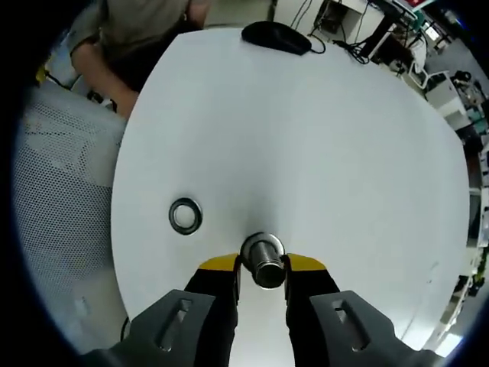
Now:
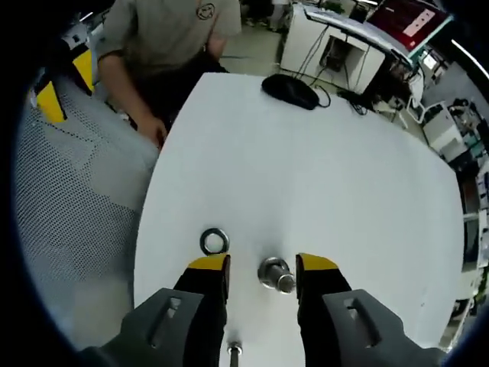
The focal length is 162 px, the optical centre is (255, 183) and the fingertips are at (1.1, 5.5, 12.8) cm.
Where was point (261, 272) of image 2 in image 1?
[244, 255]
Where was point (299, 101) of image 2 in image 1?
[287, 45]
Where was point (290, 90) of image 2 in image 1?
[276, 34]
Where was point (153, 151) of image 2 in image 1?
[121, 124]
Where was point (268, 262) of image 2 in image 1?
[252, 242]
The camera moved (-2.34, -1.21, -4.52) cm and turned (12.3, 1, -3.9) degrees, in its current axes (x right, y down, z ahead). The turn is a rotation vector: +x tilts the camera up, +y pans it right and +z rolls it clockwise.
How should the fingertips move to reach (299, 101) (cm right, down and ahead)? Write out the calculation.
In image 1: (287, 45)
Lens distortion: too large to triangulate
Depth by eye ≈ 26.0 cm
Right of the camera ≈ 8.0 cm
Down from the camera ≈ -15.1 cm
Offset = (right, down, depth) − fingertips = (8.0, -15.1, 26.0) − (1.1, 5.5, 12.8) = (6.9, -20.6, 13.2) cm
If I closed now, would that point be between the fingertips? no
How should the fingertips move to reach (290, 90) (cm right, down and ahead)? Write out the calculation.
In image 1: (276, 34)
Lens distortion: too large to triangulate
Depth by eye ≈ 25.3 cm
Right of the camera ≈ 6.3 cm
Down from the camera ≈ -16.9 cm
Offset = (right, down, depth) − fingertips = (6.3, -16.9, 25.3) − (1.1, 5.5, 12.8) = (5.2, -22.4, 12.5) cm
If I closed now, would that point be between the fingertips? no
